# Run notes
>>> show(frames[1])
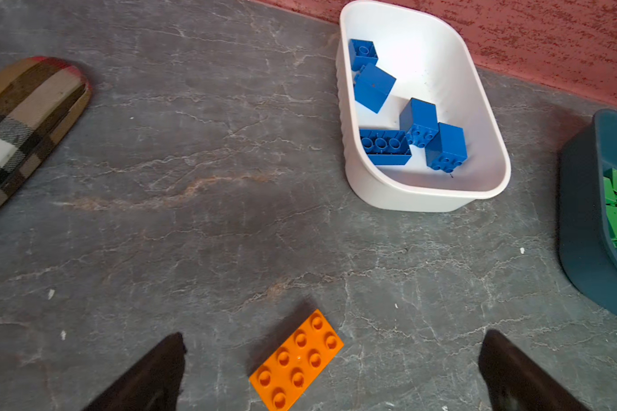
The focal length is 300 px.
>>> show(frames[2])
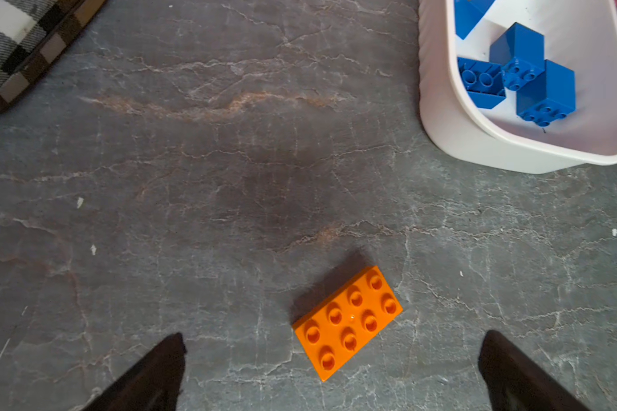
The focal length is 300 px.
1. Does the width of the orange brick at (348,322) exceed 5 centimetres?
no
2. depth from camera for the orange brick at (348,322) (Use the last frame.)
18.4 centimetres
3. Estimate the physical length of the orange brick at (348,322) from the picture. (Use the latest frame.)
6.2 centimetres
